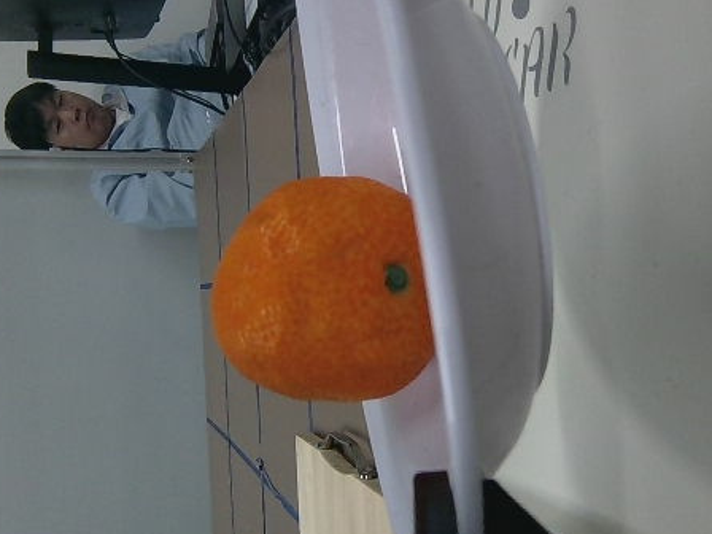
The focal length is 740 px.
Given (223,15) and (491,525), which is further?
(223,15)

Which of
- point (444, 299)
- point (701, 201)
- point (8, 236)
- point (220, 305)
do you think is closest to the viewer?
point (444, 299)

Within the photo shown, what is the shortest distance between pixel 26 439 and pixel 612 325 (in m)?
2.193

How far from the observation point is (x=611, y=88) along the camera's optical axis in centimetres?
26.2

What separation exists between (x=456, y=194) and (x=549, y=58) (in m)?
0.205

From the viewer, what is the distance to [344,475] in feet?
1.776

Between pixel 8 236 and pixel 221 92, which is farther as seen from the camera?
pixel 8 236

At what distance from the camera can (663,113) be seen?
238mm

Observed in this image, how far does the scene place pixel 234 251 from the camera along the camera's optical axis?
16.1cm

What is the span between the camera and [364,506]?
50.3cm

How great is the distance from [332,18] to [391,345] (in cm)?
10.2

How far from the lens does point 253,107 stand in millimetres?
854

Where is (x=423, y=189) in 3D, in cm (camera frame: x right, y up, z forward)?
(1.0, 1.2, 11.4)

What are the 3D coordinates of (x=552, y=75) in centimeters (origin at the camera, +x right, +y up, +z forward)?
(8.0, 7.8, 29.6)

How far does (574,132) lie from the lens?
0.932ft

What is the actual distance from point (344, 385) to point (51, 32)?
1.129m

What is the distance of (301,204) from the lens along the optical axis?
155 mm

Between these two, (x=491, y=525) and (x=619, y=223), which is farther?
(x=619, y=223)

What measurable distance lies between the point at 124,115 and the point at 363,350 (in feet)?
6.539

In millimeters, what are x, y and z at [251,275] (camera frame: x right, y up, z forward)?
(-21, -2, 153)

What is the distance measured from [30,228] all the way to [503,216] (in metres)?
2.236

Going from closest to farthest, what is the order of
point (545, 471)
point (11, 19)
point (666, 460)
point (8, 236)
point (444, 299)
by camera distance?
point (444, 299)
point (666, 460)
point (545, 471)
point (11, 19)
point (8, 236)

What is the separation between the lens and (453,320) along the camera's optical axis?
0.111 meters
